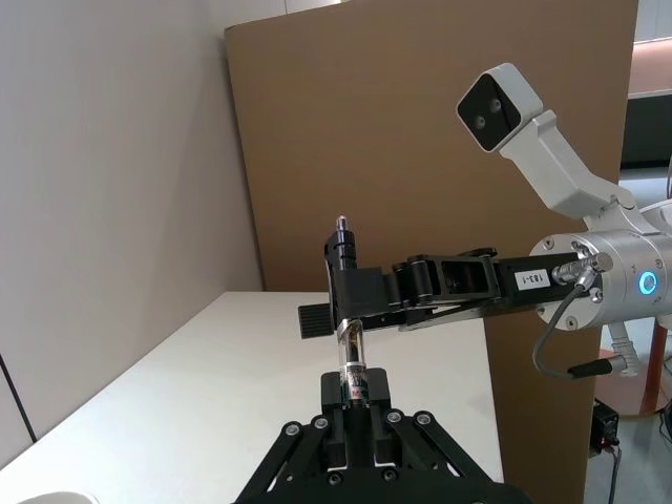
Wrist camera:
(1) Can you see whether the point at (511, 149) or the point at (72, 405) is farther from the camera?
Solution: point at (72, 405)
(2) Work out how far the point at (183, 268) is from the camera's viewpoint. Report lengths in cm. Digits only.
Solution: 73.3
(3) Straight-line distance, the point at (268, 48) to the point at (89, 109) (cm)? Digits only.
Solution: 35.1
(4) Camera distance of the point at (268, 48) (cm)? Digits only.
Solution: 76.7
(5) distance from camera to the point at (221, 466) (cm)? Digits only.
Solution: 40.9
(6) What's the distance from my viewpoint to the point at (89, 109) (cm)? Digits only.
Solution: 54.7
